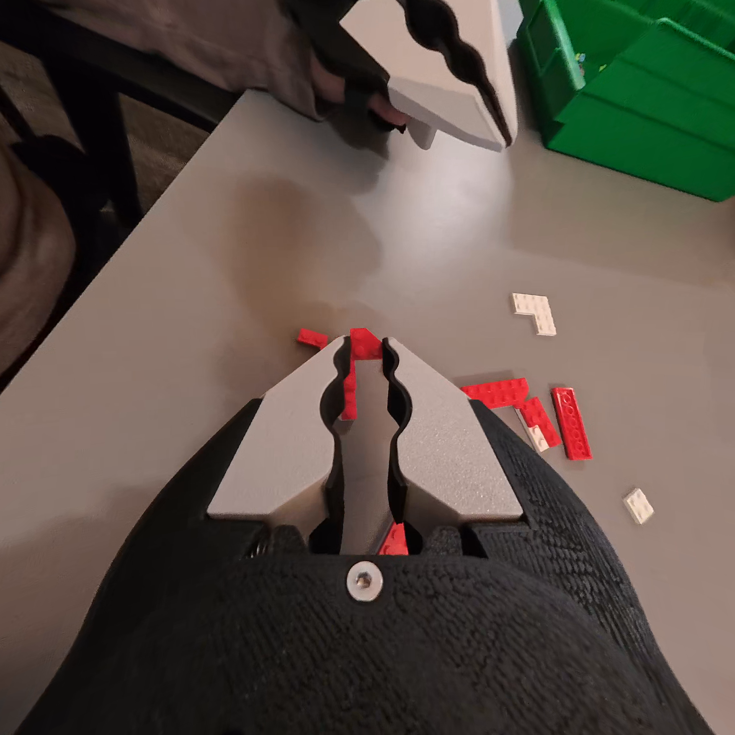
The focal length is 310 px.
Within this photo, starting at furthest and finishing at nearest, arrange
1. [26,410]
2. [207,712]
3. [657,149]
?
1. [657,149]
2. [26,410]
3. [207,712]

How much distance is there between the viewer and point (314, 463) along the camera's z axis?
7.5 cm

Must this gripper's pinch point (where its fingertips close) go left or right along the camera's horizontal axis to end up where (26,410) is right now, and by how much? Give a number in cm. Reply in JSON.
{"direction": "left", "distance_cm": 14.8}

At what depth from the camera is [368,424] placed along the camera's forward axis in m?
0.175

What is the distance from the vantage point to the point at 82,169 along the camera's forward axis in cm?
30.5

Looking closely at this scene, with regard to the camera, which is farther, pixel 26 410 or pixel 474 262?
pixel 474 262

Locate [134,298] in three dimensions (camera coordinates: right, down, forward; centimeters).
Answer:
(-12.1, -3.6, 16.1)

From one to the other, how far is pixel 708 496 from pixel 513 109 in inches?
11.58

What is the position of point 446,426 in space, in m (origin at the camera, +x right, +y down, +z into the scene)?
(0.022, 0.016, 0.085)

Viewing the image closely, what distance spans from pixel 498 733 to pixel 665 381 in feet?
1.040

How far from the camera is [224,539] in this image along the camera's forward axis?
60 mm

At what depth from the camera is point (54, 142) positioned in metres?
0.293

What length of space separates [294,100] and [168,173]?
3.696ft

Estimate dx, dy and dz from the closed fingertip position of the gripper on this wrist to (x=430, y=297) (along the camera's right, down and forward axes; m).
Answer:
(0.044, -0.035, 0.061)

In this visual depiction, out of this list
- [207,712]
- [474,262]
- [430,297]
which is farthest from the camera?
[474,262]

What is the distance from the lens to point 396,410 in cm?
10.7

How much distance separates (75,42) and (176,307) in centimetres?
22.9

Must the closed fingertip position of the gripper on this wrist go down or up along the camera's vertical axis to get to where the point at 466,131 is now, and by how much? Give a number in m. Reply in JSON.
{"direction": "up", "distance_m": 0.101}

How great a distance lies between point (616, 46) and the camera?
0.380 metres

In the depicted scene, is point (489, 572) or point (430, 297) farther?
point (430, 297)

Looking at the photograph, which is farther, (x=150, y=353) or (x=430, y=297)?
(x=430, y=297)

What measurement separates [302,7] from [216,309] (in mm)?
159

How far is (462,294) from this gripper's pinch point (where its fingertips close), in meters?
0.106

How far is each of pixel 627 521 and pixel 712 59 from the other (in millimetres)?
349

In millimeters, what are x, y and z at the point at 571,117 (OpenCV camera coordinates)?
(184, -225, 278)

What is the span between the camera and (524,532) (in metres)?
0.061

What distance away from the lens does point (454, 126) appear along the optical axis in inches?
5.93
